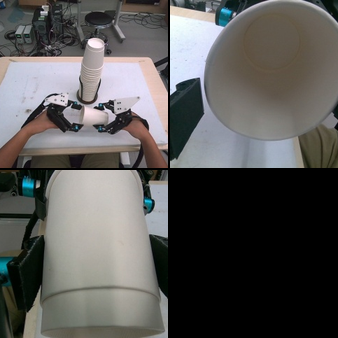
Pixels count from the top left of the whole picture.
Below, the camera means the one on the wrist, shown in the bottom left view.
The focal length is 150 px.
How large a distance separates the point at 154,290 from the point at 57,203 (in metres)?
0.064

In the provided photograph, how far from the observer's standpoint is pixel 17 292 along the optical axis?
2.60 inches

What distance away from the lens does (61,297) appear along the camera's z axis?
5.9 centimetres

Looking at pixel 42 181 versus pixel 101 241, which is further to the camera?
pixel 42 181

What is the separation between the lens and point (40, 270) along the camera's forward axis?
0.080 metres

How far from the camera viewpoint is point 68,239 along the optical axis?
0.222ft

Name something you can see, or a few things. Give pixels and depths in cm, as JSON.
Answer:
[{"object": "cup wall", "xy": [97, 240], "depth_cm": 6.5}]

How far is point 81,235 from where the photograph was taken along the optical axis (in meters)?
0.066

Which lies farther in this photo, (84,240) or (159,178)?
(159,178)

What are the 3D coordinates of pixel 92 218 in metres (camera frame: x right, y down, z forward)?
(0.004, -0.016, 0.068)

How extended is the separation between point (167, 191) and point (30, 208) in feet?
4.578

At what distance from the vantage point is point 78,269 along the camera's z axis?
61mm

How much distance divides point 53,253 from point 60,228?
0.013 metres

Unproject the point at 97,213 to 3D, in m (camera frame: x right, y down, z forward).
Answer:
(0.006, -0.019, 0.070)

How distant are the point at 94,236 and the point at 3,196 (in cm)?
203.3

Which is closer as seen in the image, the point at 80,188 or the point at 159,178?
the point at 80,188

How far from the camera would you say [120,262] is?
62 millimetres

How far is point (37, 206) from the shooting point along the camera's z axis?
0.122 m
